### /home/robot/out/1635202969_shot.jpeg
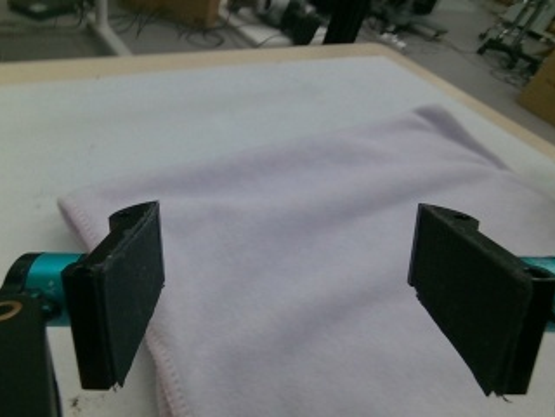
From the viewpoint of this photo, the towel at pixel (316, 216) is 257 millimeters away.
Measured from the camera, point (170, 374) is 158 millimeters away.
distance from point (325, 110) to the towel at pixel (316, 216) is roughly 154 millimeters
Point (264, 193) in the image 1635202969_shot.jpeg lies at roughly 259 millimeters from the camera.
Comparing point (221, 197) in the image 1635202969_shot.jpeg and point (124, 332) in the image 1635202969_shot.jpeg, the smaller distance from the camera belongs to point (124, 332) in the image 1635202969_shot.jpeg.
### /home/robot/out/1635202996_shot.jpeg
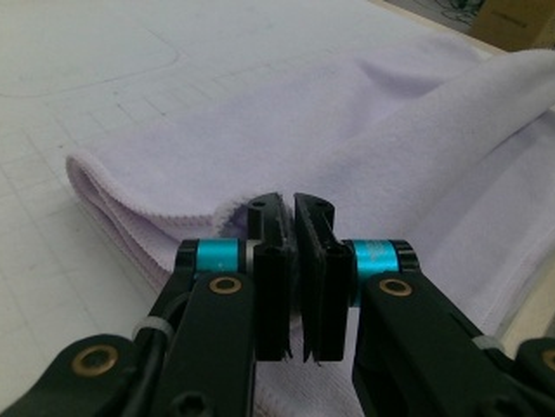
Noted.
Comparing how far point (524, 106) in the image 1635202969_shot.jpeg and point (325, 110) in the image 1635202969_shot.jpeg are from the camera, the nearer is point (325, 110) in the image 1635202969_shot.jpeg.
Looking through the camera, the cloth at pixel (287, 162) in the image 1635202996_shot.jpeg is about 213 millimeters away.
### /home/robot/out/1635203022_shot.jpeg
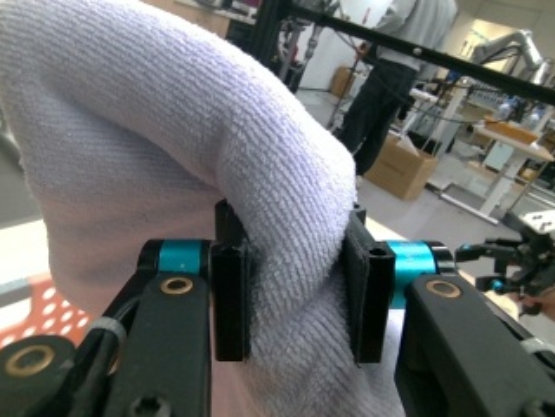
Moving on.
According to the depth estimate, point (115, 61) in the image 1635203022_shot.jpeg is 99 millimeters from the camera.
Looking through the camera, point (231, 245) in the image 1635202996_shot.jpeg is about 83 millimeters away.
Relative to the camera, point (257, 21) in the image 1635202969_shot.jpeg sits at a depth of 2361 millimeters.
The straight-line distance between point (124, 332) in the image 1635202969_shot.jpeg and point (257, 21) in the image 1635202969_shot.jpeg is 2586 millimeters.
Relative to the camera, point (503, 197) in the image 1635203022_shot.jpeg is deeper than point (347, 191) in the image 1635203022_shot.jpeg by 3619 millimeters.
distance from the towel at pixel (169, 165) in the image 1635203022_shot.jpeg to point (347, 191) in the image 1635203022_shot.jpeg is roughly 46 millimeters
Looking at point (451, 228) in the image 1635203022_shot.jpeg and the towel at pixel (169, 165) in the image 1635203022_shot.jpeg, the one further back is point (451, 228) in the image 1635203022_shot.jpeg.
